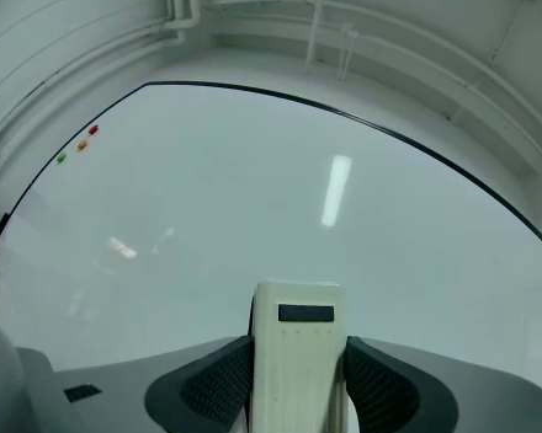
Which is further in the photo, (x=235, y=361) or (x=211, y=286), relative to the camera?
(x=211, y=286)

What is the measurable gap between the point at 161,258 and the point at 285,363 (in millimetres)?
150

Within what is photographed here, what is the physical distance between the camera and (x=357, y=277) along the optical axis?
0.143 meters

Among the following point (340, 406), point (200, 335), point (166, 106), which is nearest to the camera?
point (340, 406)

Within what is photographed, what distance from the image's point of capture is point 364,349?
65 millimetres

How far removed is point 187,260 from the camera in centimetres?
16.7

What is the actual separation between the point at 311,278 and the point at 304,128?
227mm

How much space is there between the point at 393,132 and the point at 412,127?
1189 millimetres

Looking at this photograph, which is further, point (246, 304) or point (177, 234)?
point (177, 234)

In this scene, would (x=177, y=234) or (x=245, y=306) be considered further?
(x=177, y=234)

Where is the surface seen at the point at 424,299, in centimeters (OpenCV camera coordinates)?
(13.8, 7.3, 12.3)

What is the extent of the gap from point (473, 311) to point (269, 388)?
0.211 m

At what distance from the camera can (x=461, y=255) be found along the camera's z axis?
142mm

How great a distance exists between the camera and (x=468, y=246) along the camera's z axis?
5.75 inches

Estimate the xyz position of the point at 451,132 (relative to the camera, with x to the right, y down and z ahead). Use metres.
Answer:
(1.485, -0.808, 1.116)

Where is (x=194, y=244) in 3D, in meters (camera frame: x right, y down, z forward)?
(-0.074, 0.025, 0.175)

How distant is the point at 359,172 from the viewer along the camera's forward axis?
0.216 meters

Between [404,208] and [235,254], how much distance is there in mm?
190

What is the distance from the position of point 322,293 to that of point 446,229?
19.4 centimetres

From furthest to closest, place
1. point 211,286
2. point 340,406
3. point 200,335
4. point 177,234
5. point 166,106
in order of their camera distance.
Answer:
1. point 166,106
2. point 177,234
3. point 211,286
4. point 200,335
5. point 340,406

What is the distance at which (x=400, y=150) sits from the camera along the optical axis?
0.244m

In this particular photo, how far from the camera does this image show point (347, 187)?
0.203 m

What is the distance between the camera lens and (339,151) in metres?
0.240
